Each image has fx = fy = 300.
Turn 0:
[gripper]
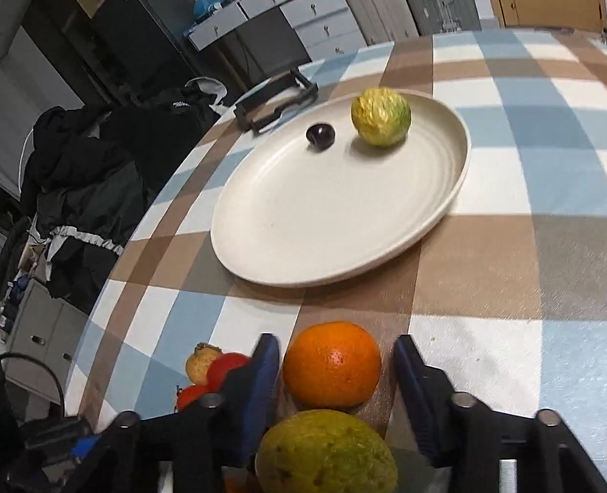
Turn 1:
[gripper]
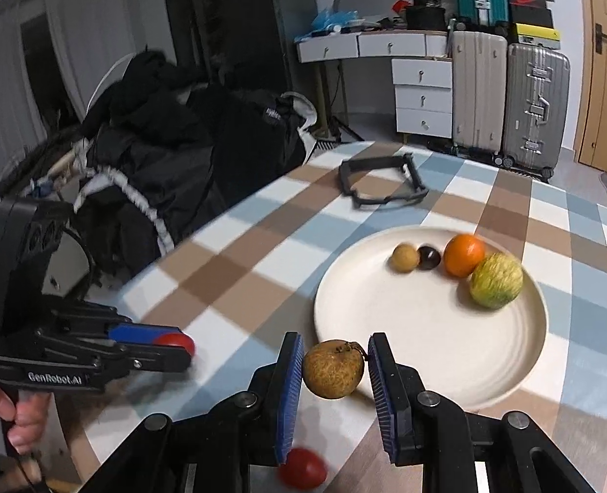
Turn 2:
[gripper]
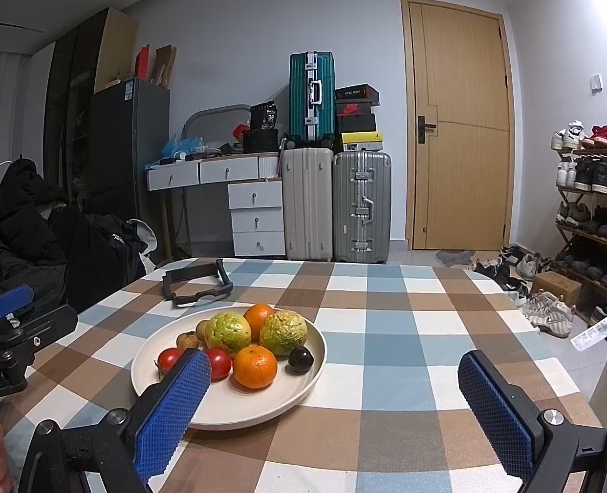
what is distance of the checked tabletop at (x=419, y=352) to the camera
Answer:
29.2 cm.
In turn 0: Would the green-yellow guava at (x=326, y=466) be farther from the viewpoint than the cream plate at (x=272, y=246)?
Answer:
No.
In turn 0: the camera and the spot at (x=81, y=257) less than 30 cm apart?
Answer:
No.
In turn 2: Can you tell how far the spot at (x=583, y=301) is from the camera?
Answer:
100.5 cm.
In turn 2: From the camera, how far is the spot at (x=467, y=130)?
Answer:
200.7 cm.
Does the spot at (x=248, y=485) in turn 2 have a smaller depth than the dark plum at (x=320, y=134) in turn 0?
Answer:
Yes.
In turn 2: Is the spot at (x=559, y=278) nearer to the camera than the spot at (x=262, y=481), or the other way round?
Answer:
The spot at (x=262, y=481).
